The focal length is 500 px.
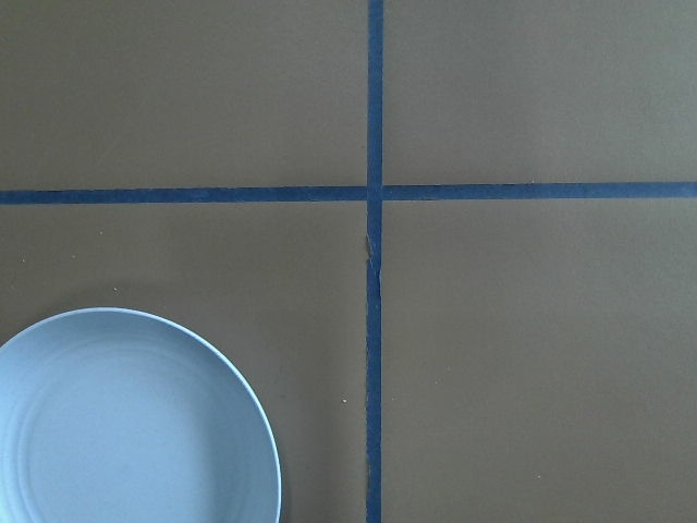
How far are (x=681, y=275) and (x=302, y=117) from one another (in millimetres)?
276

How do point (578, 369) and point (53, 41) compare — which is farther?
point (53, 41)

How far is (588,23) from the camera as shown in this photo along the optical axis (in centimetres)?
33.7

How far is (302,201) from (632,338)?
0.241 m

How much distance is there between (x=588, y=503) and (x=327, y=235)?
25.3cm

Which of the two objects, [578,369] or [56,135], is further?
[56,135]

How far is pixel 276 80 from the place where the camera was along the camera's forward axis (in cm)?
35.2

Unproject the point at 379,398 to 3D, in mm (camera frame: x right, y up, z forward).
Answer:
(20, -95, 347)

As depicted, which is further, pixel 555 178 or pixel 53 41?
pixel 53 41

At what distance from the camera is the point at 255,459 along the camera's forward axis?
33.8cm

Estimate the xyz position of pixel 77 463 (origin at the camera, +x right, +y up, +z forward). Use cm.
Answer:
(-19.3, -14.5, 35.7)

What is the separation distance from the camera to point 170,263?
1.173 feet

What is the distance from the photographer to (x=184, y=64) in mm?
356

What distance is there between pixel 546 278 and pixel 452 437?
0.125 meters

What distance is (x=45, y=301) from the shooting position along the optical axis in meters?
0.364

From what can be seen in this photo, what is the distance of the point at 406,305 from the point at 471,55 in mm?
176

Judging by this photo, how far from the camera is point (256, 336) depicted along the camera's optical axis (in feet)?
1.159

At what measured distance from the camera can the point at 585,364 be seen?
0.338m

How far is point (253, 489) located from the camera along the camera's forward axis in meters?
0.339

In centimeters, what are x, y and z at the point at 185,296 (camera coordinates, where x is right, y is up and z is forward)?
(-11.6, -2.6, 35.7)

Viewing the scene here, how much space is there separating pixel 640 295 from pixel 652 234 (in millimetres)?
41
